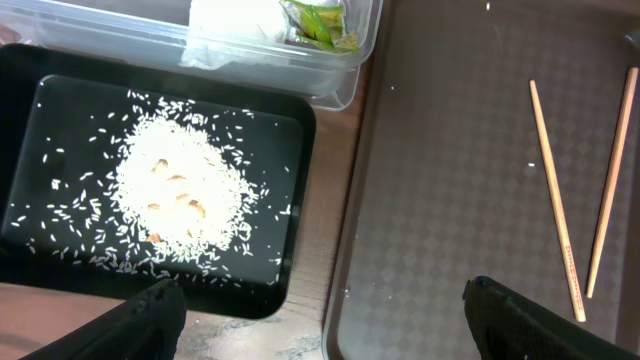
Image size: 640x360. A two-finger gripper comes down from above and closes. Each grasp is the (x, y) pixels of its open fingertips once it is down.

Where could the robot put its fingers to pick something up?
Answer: [[220, 276], [246, 330]]

